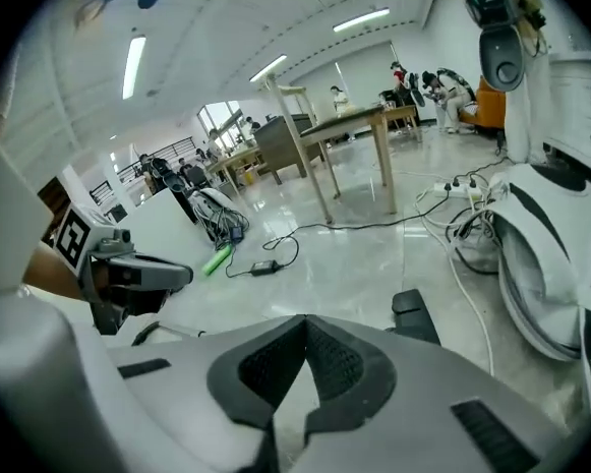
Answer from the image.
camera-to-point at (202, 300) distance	0.676 m
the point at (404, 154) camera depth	1.186 m
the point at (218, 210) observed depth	1.050 m
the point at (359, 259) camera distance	0.486 m
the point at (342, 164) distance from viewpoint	1.659 m
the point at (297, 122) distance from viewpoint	1.695 m
